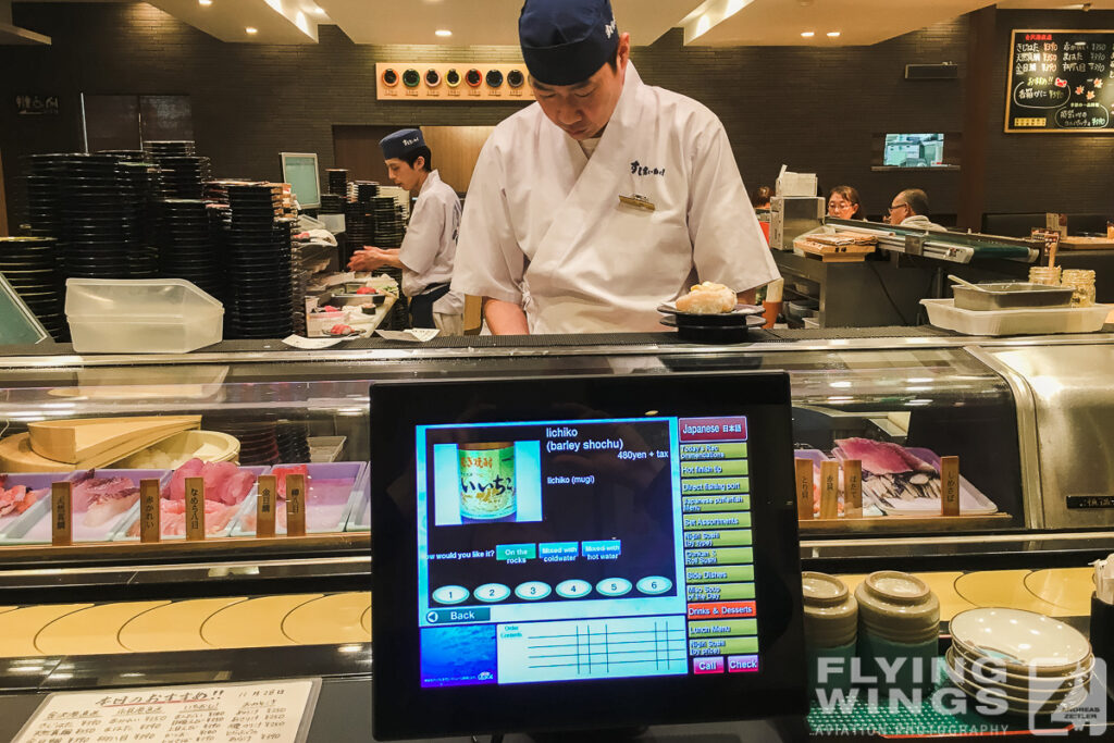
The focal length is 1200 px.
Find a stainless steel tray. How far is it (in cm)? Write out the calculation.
Location: (1012, 296)
Edges: (955, 296), (1071, 295)
Span in the image = sqrt((1071 - 955)**2 + (296 - 295)**2) = 116 px
True span ~ 17.3 cm
Distance from the camera = focal length * true span / span in the image = 1200 * 17.3 / 116 = 179.0 cm
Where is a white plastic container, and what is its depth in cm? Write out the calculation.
Location: (140, 316)
Edges: (65, 312), (222, 320)
Span in the image = sqrt((222 - 65)**2 + (320 - 312)**2) = 157 px
True span ~ 22.4 cm
Distance from the camera = focal length * true span / span in the image = 1200 * 22.4 / 157 = 171.2 cm
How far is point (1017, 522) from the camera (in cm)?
166.3
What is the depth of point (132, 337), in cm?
172.3
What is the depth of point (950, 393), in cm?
173.5
